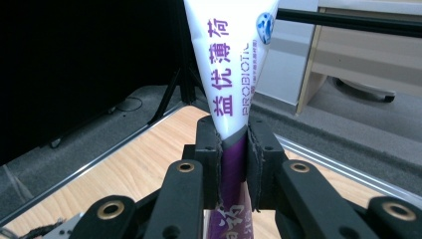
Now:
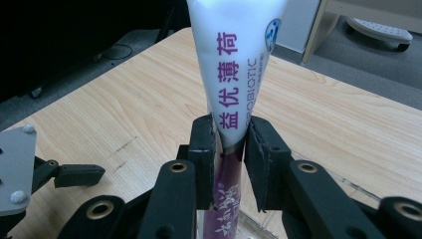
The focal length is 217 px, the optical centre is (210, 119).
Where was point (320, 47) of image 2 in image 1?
[313, 98]
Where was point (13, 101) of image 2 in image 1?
[34, 150]
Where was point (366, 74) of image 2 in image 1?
[357, 124]
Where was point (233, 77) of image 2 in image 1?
moved
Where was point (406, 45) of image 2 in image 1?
[392, 97]
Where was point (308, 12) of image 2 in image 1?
[297, 72]
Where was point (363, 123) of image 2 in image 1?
hidden
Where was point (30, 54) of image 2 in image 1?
[55, 110]
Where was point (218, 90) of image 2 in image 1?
moved
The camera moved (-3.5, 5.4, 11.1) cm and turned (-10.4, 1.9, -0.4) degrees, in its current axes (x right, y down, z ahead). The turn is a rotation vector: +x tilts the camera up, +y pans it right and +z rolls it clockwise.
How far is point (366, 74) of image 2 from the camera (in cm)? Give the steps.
Match in image 1: (357, 124)
Lens distortion: small
Corrected for the turn = (357, 124) rotated by (10.4, -1.9, 0.4) degrees = (348, 86)
Shift in x = 348 − 366 = -18 px
Pixels from centre = 348 − 210 = 138 px
Depth = (focal length × move right − pixels from centre × move ahead) / shift = (217 × (-3.5) − 138 × 11.1) / (-18) = (-759.5 − 1531.8) / (-18) = -2291.3 / (-18) = 127.3 cm
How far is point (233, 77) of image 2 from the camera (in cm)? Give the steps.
Match in image 1: it moved, so can't triangulate
Depth by eye ≈ 7.8 cm
